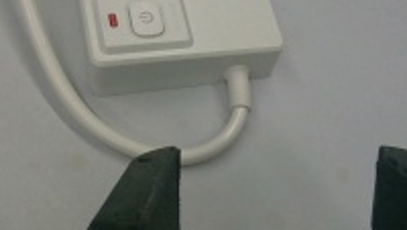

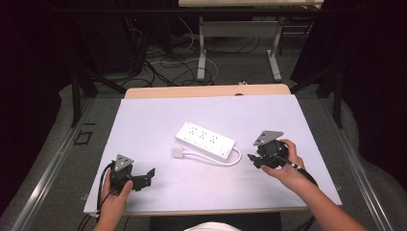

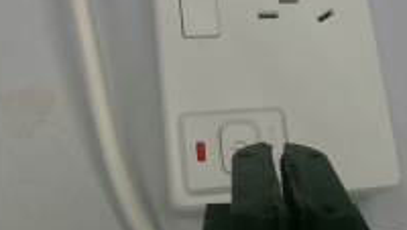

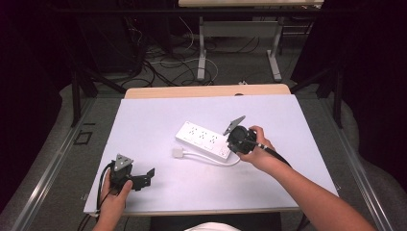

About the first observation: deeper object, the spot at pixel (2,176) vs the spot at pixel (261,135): spot at pixel (261,135)
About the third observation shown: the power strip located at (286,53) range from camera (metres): 0.167
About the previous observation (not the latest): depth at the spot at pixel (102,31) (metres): 0.190
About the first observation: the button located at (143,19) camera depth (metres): 0.192
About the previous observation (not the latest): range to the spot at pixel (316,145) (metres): 0.157
